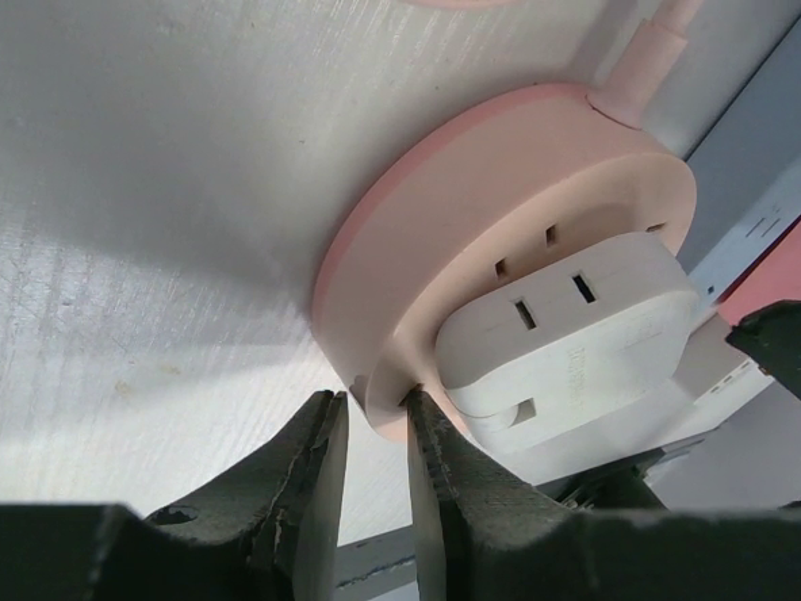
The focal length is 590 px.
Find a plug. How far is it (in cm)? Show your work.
Location: (570, 339)
Edge pixels: (451, 398), (691, 287)
Size in the image = sqrt((691 - 451)**2 + (398 - 287)**2) = 264 px
True size ~ 5.7 cm
Distance from the camera = focal length * true size / size in the image = 590 * 5.7 / 264 = 12.7 cm
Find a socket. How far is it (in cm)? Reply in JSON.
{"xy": [475, 205], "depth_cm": 12.0}
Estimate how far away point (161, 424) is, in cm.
15.7
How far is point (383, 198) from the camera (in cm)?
12.8
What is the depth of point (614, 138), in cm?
12.5
